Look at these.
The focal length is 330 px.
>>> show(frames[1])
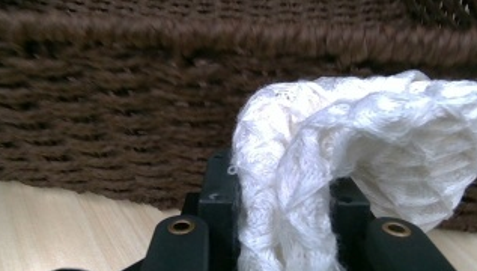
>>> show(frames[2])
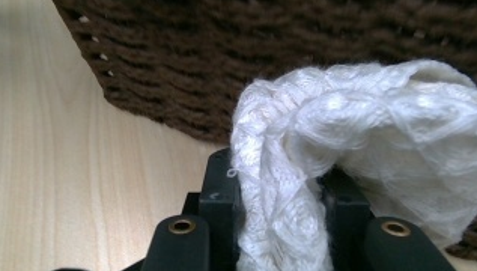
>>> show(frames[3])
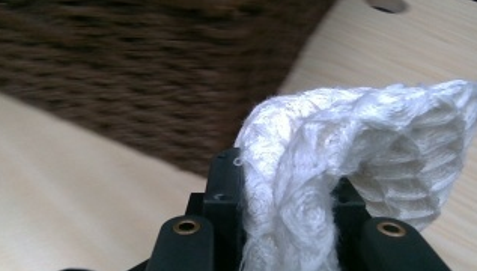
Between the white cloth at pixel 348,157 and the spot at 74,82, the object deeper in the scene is the spot at 74,82.
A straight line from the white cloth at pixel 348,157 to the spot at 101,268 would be 140 millimetres long.
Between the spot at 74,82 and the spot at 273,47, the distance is 117 millimetres.
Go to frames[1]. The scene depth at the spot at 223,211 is 74 millimetres.
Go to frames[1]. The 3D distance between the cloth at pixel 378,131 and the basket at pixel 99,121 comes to 113 millimetres.
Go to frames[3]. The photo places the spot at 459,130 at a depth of 85 millimetres.
